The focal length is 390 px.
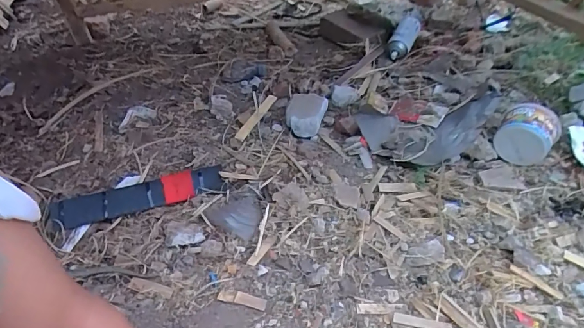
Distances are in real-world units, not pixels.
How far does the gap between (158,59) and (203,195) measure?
567mm

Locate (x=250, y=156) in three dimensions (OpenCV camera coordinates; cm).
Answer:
(-8.3, -1.5, 78.7)

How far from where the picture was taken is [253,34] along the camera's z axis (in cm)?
121.6

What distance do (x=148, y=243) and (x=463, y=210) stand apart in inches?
20.22

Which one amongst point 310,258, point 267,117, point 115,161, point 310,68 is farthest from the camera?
point 310,68

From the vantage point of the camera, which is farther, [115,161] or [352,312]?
[115,161]

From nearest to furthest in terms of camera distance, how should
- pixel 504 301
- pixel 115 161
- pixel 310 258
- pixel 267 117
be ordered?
pixel 504 301 < pixel 310 258 < pixel 115 161 < pixel 267 117

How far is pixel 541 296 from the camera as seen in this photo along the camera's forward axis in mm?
525

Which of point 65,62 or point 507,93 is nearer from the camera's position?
point 507,93

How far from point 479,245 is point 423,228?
0.279ft

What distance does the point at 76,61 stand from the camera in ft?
3.588

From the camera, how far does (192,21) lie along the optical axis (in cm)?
125.7

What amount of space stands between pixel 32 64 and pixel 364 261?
108.3 centimetres

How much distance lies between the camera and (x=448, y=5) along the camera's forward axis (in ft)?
4.316

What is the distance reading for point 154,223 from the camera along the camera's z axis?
64.9cm

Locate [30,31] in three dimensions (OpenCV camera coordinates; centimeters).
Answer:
(-83.0, -42.1, 124.7)

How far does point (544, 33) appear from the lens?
111.1 centimetres

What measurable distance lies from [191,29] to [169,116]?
46.8cm

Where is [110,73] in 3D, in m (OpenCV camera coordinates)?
(-0.479, -0.238, 1.036)

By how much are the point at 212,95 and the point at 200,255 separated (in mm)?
473

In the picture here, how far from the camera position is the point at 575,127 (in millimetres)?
740

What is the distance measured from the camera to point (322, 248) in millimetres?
619

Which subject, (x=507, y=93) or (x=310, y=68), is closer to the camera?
(x=507, y=93)
